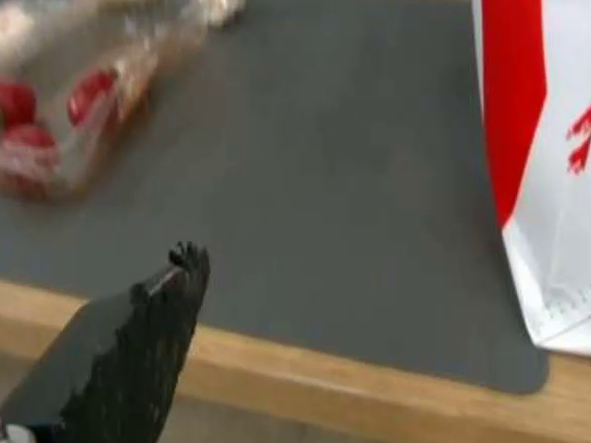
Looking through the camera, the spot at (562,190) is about 190mm away.
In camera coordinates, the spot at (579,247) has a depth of 192mm.
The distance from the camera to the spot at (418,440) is 208mm.
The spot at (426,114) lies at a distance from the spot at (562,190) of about 174mm.
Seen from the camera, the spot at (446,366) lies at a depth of 212mm.
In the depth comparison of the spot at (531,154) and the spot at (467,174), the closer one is the spot at (531,154).
